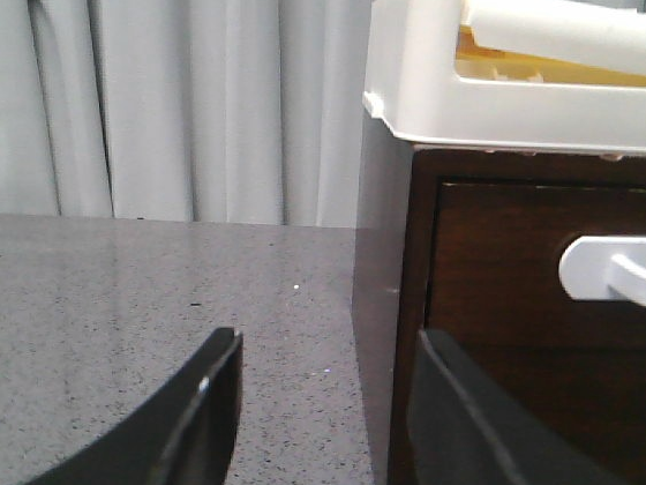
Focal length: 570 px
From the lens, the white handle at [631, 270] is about 9.5 in away.
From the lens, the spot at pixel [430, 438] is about 3.9 in away.
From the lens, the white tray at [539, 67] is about 9.6 in away.
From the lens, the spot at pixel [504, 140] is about 9.7 in away.
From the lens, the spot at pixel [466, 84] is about 9.4 in away.
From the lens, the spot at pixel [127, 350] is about 19.7 in away.
